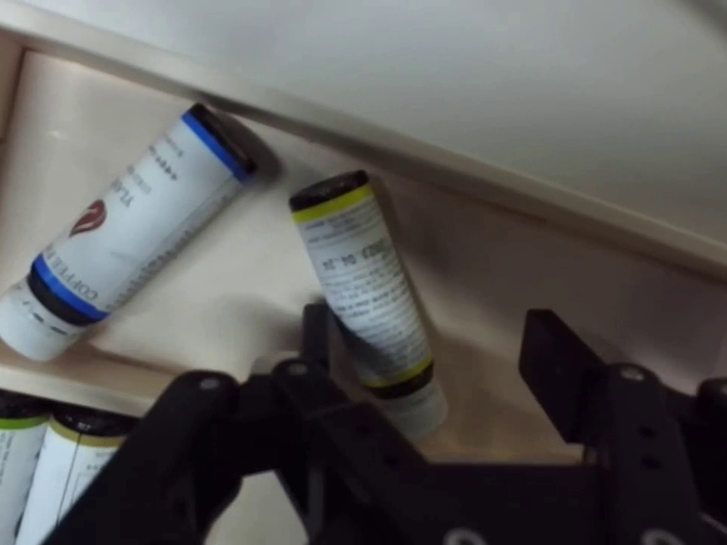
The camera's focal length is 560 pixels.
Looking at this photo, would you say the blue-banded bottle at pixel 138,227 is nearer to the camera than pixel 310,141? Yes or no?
yes
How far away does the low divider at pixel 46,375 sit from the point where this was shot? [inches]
I'd say 5.5 in.
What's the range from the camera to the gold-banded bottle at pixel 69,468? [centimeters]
The depth is 14.5 cm.
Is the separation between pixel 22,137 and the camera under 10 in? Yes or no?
yes
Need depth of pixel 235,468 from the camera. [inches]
The camera is 4.5 in from pixel 235,468.
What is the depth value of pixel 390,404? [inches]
6.5 in from the camera.
